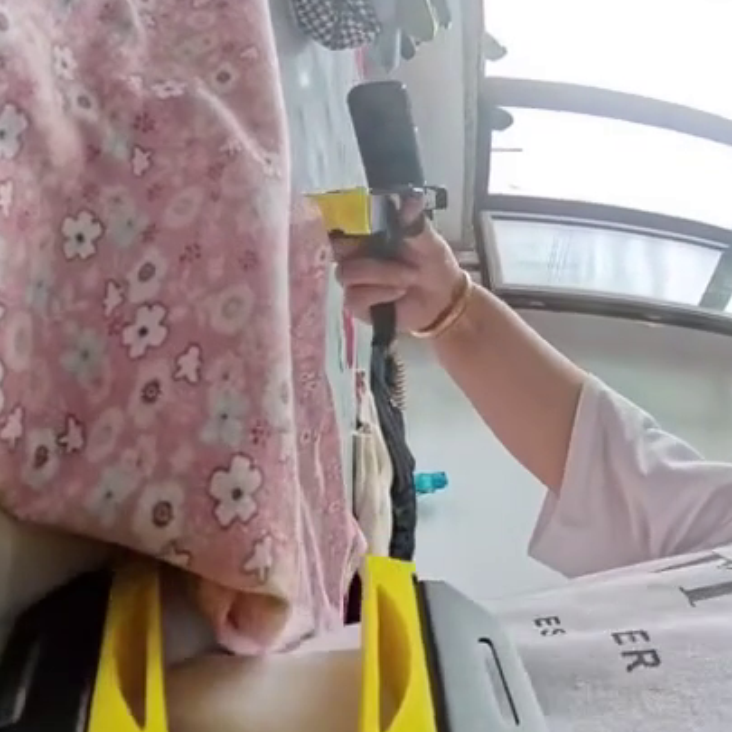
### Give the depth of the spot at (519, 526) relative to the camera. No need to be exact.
It's about 197 centimeters away.

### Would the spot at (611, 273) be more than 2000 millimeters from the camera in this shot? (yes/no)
yes

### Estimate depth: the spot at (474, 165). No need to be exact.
The camera is 205 centimeters from the spot at (474, 165).

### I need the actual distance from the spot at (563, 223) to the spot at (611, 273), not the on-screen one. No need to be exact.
It comes to 33 centimeters.

